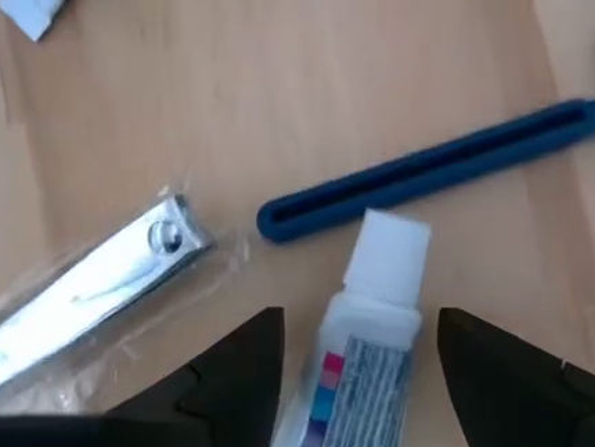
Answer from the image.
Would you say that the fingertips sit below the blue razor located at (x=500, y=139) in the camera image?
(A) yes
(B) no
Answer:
(A)
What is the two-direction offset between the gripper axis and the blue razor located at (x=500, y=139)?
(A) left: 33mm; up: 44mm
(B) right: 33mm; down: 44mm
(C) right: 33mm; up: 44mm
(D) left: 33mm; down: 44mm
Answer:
(C)
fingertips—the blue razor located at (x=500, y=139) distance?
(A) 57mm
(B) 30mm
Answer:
(A)
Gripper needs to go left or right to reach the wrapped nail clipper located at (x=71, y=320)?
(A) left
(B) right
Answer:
(A)
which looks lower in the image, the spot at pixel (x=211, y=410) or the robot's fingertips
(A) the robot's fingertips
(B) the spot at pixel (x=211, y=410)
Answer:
(B)
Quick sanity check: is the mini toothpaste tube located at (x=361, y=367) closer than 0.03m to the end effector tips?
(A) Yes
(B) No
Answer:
(A)
